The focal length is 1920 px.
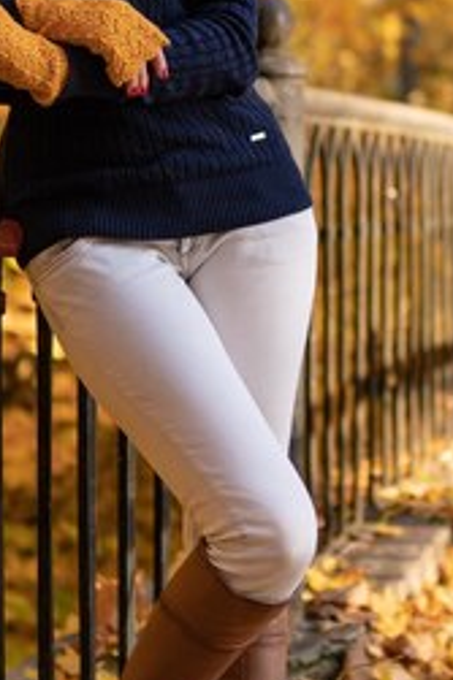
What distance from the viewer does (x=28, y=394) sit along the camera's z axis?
8672mm

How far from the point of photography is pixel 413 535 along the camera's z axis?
5.55 m

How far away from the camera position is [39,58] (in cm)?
253

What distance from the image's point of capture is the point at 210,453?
8.75 ft

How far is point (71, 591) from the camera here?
836cm

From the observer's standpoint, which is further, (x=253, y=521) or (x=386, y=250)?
(x=386, y=250)

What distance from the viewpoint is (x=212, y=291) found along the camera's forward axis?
2.80 m

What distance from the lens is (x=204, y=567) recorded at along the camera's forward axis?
2725 mm

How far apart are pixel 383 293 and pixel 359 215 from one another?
516 millimetres

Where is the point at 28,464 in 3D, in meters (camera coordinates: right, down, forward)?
(-0.79, 0.50, 7.78)

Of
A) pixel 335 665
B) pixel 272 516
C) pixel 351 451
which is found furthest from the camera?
pixel 351 451

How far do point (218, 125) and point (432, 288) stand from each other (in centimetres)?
419

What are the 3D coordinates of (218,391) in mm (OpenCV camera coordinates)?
(-11, 71, 2672)

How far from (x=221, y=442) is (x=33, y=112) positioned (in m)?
0.55

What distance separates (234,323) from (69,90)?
45cm

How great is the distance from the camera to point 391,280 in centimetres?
605

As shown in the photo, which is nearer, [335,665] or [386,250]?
[335,665]

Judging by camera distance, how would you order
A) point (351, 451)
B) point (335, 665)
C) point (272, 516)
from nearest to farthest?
point (272, 516), point (335, 665), point (351, 451)

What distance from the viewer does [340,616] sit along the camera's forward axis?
4689mm

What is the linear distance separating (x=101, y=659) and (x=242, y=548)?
1668 mm

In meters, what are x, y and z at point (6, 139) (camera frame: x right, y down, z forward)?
(-0.33, -0.30, 2.85)

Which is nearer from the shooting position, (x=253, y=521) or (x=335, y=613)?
(x=253, y=521)

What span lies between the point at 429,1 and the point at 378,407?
8.81 metres
